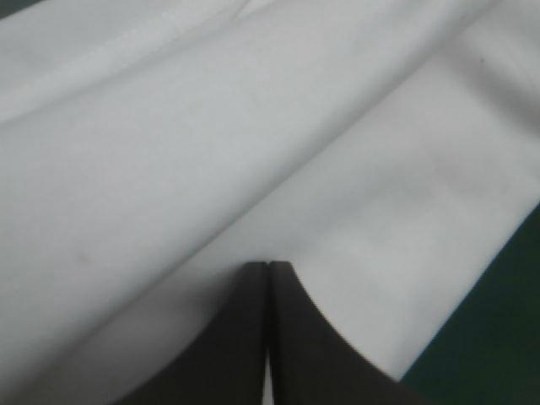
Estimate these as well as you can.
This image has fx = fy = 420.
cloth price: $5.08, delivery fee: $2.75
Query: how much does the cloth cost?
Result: the cloth costs $5.08.
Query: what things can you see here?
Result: some folded white fabric, a dark green surface and the dark gripper tips.
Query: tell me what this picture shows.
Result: it's a blurry close-up of white cloth with soft folds lying on a dark green surface, with a dark gripper poking in from the bottom.
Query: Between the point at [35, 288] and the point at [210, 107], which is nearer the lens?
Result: The point at [35, 288]
